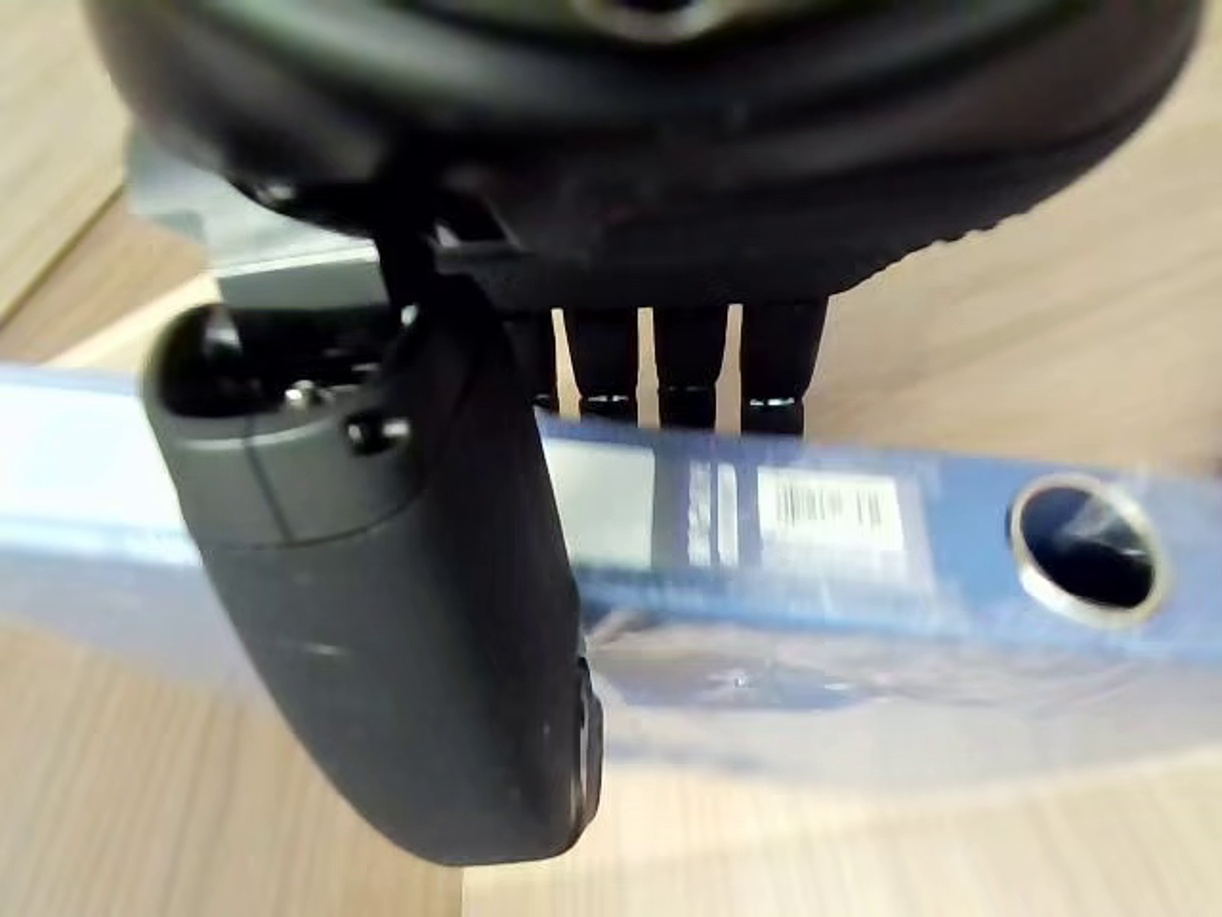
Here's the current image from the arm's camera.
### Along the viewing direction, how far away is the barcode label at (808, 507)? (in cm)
From the look of it, the barcode label at (808, 507) is 10.0 centimeters from the camera.

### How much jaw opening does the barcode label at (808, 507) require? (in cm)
The real-world width of the barcode label at (808, 507) is close to 1.3 centimeters.

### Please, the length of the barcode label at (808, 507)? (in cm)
Measured along its longest side, the barcode label at (808, 507) is about 2.4 centimeters.

